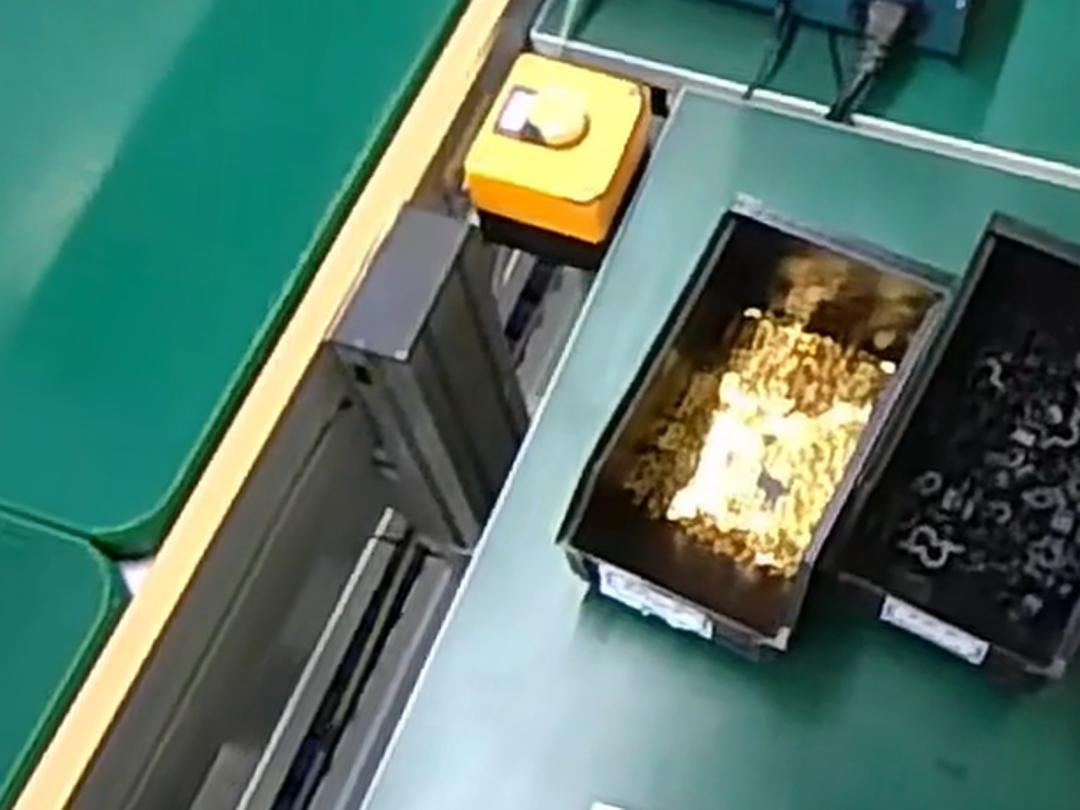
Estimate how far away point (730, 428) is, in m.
0.530
